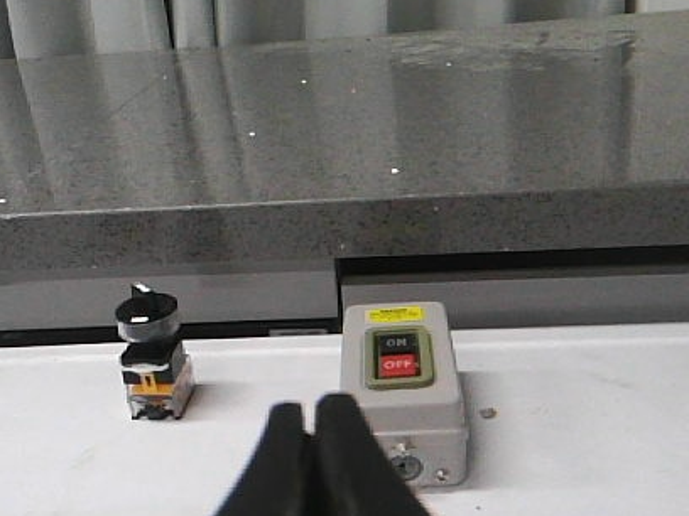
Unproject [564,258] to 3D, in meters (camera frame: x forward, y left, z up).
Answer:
(0.523, -0.136, 0.000)

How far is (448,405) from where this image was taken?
1.254ft

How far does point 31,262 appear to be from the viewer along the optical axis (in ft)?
1.726

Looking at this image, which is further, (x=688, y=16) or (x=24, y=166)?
(x=688, y=16)

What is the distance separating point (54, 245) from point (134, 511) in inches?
7.63

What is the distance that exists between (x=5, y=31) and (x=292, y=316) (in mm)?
791

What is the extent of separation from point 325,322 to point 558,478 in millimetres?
197

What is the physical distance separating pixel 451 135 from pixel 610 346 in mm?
195

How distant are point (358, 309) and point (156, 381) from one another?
0.119 m

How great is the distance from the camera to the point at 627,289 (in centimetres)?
52.9

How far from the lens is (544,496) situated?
396 mm

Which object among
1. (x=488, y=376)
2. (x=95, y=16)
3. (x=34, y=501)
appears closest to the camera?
(x=34, y=501)

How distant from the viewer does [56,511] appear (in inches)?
15.98

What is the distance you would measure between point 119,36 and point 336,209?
28.13 inches

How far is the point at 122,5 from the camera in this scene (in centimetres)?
107.1

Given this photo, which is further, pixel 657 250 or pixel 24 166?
pixel 24 166

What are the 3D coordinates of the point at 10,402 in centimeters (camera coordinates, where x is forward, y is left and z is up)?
(49.6, 20.0, -8.7)

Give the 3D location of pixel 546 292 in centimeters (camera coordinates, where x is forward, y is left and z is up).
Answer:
(53.2, -12.7, -2.2)

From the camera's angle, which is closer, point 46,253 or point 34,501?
point 34,501

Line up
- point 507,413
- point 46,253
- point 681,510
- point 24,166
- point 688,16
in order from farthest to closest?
1. point 688,16
2. point 24,166
3. point 46,253
4. point 507,413
5. point 681,510

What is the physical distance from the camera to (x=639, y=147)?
556 millimetres

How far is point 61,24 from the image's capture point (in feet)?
3.658

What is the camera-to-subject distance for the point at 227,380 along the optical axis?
0.503m
